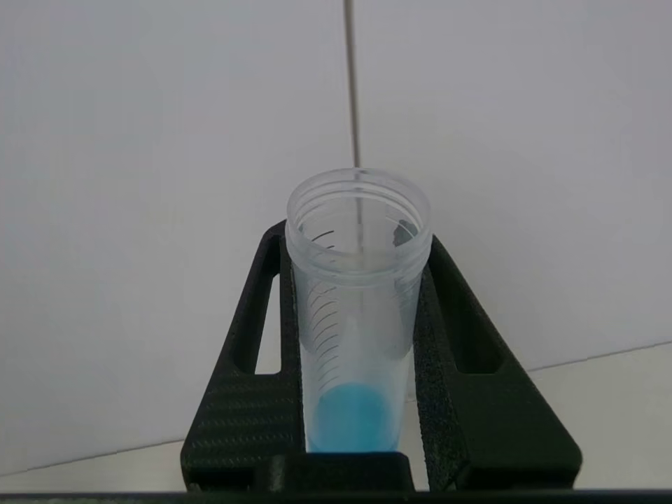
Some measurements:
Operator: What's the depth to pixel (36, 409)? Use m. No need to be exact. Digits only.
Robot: 0.38
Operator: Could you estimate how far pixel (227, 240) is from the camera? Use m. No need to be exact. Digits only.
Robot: 0.30
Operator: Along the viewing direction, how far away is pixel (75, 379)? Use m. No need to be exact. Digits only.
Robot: 0.36
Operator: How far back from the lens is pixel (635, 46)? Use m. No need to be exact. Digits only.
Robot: 0.27
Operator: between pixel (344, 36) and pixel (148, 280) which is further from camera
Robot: pixel (148, 280)
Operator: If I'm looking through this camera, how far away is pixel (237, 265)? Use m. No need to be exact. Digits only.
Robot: 0.32
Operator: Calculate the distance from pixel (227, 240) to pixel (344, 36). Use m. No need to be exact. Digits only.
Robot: 0.15
